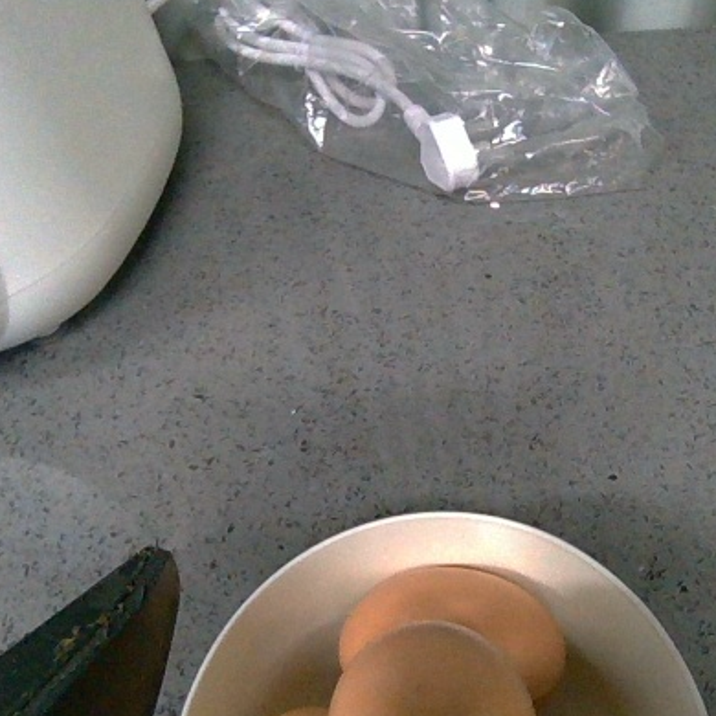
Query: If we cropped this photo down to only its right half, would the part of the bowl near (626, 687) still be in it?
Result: yes
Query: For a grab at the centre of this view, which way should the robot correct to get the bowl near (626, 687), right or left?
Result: right
